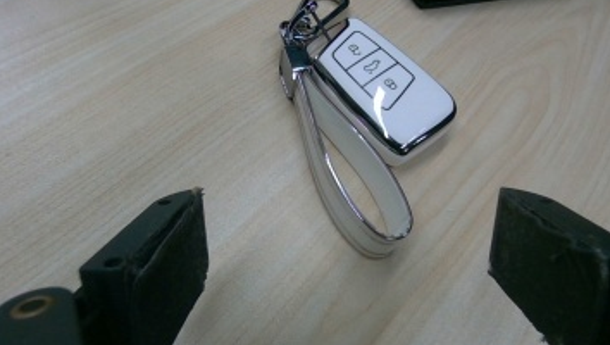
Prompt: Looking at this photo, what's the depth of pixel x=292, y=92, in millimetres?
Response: Close to 152 millimetres.

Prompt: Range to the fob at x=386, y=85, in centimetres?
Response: 14.5 centimetres or so.

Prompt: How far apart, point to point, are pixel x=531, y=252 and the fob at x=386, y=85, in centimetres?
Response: Looks like 8.8 centimetres.

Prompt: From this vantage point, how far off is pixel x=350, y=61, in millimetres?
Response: Close to 150 millimetres.

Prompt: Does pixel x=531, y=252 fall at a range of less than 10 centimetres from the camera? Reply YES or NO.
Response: YES.

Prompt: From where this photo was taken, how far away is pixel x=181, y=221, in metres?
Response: That's 0.080 metres.

